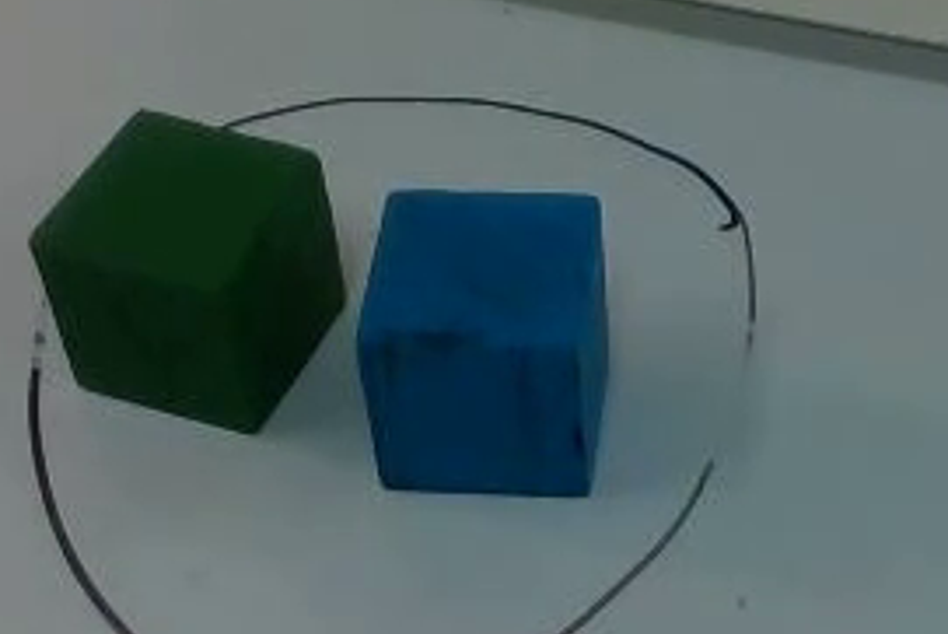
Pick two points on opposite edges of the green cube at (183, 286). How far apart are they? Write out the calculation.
Physical size ≈ 6.6 cm
Edge pixels: (151, 407), (224, 133)
Size in pixels = √((224 - 151)² + (407 - 133)²) = 284 px
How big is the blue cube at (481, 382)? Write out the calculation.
Physical size ≈ 6.8 cm
Edge pixels: (478, 493), (487, 192)
Size in pixels = √((487 - 478)² + (493 - 192)²) = 301 px
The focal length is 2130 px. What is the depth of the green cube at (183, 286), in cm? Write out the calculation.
Depth = focal length × physical size / size in pixels = 2130 × 6.6 / 284 = 49.5 cm
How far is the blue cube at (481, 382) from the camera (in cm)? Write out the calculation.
Depth = focal length × physical size / size in pixels = 2130 × 6.8 / 301 = 48.1 cm
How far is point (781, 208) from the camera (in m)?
0.558
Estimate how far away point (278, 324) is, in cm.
49.8
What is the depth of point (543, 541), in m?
0.484
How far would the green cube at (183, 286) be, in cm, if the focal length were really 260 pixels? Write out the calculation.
Depth = focal length × physical size / size in pixels = 260 × 6.6 / 284 = 6.0 cm
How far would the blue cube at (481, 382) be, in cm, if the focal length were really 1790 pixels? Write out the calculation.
Depth = focal length × physical size / size in pixels = 1790 × 6.8 / 301 = 40.4 cm
